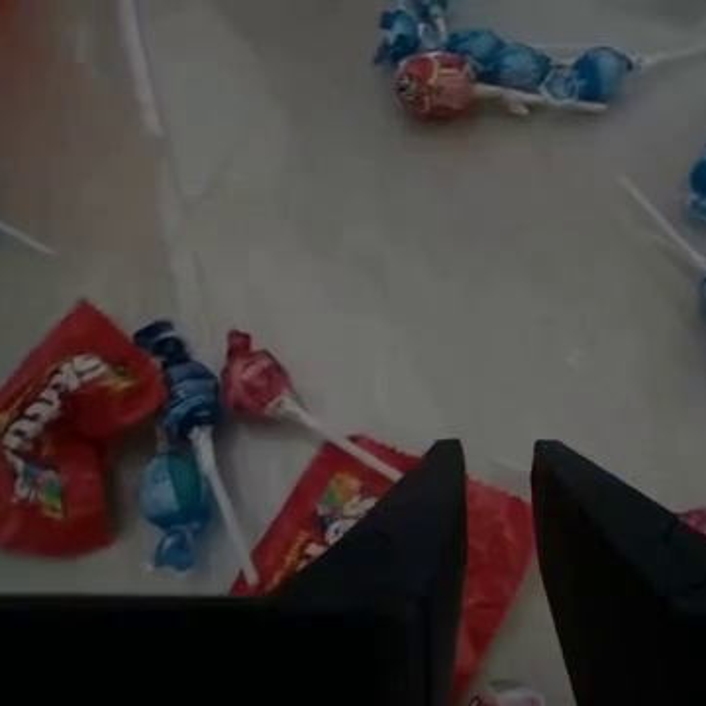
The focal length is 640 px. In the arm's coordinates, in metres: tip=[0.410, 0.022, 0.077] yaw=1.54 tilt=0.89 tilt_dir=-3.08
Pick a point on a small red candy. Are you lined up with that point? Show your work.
Small red candy: at (434, 81)
Going straight down, the gripper lands at: (510, 558)
Gap right in the picture ~ -0.022 m
Gap up in the picture ~ 0.186 m
Picture right, in the arm's axes = (cos(yaw), sin(yaw)) = (cos(1.54), sin(1.54)) = (0.031, 1.000)
Picture up, in the arm's axes = (-sin(yaw), cos(yaw)) = (-1.000, 0.031)
Move = gap right * picture right + gap up * picture up = -0.022 * (0.031, 1.000) + 0.186 * (-1.000, 0.031) = (-0.187, -0.016) m
Goal = tip + move = (0.410, 0.022) + (-0.187, -0.016) = (0.223, 0.006) m
Distance to move = sqrt((-0.187)**2 + (-0.016)**2) = 0.188 m
Lined up (within 0.02 m)? 0.188 >= 0.02, so no
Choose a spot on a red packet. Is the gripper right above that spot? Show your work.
Red packet: at (8, 491)
Going straight down, the gripper lands at: (510, 558)
Gap right in the picture ~ -0.145 m
Gap up in the picture ~ 0.019 m
Picture right, in the arm's axes = (cos(yaw), sin(yaw)) = (cos(1.54), sin(1.54)) = (0.031, 1.000)
Picture up, in the arm's axes = (-sin(yaw), cos(yaw)) = (-1.000, 0.031)
Move = gap right * picture right + gap up * picture up = -0.145 * (0.031, 1.000) + 0.019 * (-1.000, 0.031) = (-0.023, -0.144) m
Goal = tip + move = (0.410, 0.022) + (-0.023, -0.144) = (0.387, -0.122) m
Distance to move = sqrt((-0.023)**2 + (-0.144)**2) = 0.146 m
Lined up (within 0.02 m)? 0.146 >= 0.02, so no
